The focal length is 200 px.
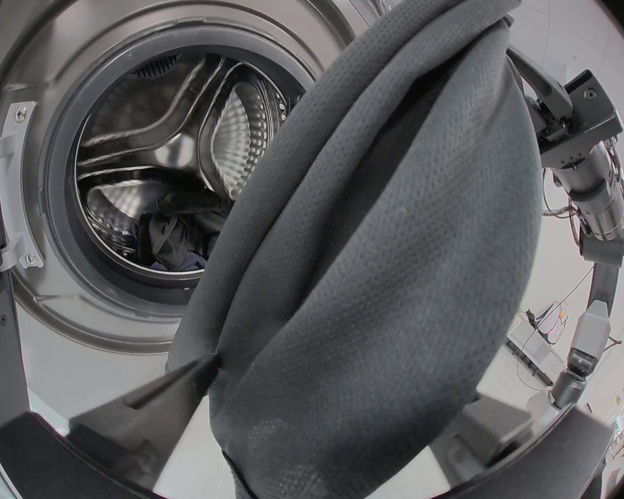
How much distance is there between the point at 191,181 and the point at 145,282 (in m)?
0.268

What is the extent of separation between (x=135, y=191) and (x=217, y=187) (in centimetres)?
19.2

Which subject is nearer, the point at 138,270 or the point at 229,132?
the point at 138,270

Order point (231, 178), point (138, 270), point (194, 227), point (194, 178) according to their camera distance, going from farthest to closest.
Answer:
1. point (231, 178)
2. point (194, 178)
3. point (194, 227)
4. point (138, 270)

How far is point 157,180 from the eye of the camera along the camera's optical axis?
325 mm

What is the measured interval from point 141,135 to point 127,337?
1.144ft

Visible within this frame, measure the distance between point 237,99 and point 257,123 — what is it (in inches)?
3.20

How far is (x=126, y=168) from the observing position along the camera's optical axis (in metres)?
0.267

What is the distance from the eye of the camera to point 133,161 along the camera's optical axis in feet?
0.889

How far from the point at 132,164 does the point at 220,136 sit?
194 mm

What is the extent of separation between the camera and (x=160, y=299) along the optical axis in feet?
0.637

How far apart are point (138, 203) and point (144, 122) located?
0.166m

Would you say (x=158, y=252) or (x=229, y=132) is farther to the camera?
(x=229, y=132)

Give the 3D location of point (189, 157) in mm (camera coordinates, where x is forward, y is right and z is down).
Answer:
(344, -253, -198)

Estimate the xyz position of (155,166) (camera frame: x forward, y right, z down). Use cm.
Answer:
(30.6, -31.1, -17.3)

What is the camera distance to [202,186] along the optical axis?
0.402m

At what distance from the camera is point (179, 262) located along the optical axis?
0.274 meters

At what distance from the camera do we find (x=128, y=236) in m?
0.329

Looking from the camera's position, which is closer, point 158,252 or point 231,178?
point 158,252

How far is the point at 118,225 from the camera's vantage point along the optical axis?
0.999 feet

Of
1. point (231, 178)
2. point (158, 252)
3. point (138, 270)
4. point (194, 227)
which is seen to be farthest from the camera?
point (231, 178)

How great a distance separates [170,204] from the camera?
29.3cm

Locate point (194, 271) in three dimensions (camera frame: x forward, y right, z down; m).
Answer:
(0.272, -0.182, 0.034)
